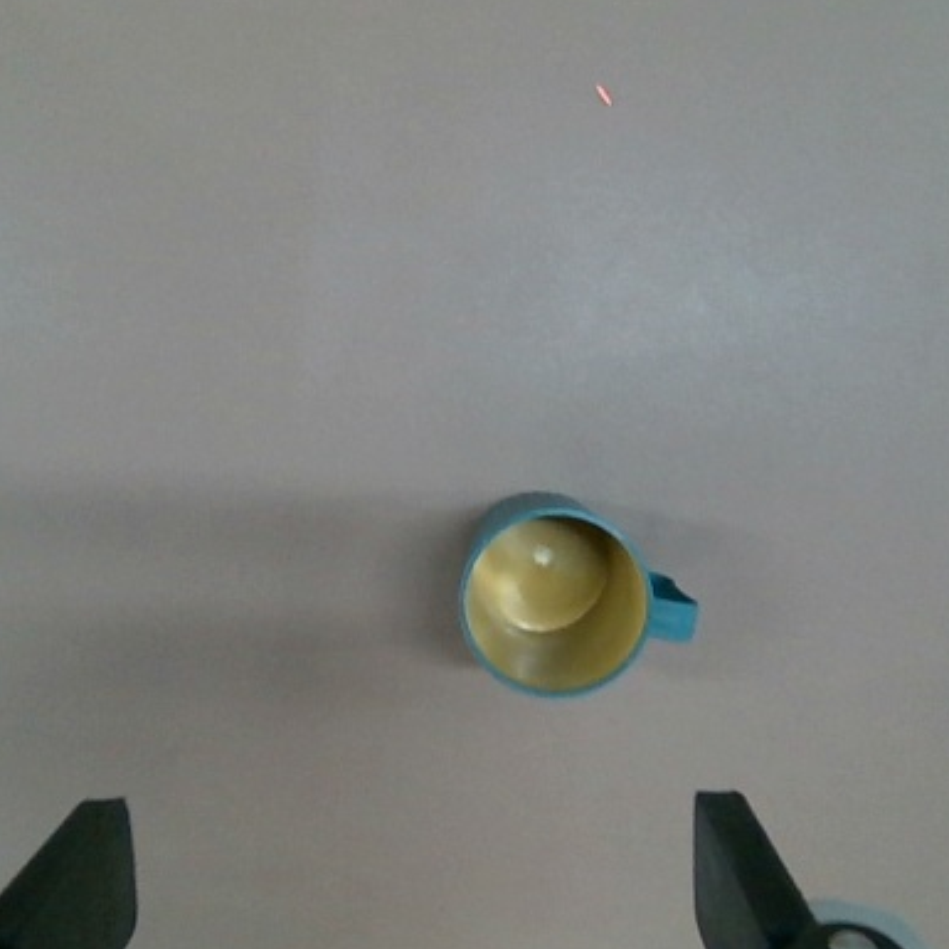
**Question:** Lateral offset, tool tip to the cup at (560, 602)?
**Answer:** right: 2.3 inches

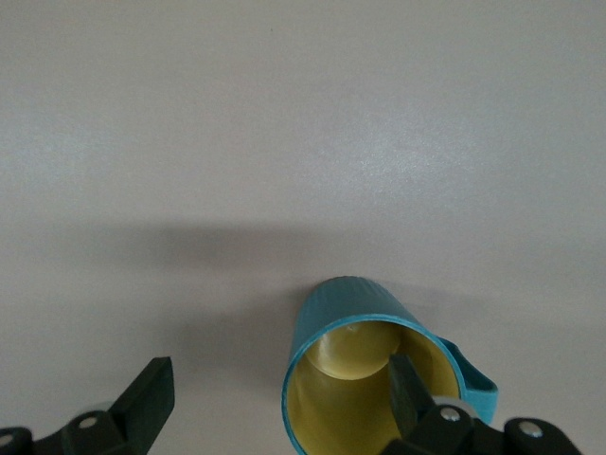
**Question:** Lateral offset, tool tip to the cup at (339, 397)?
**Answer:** right: 1.3 inches

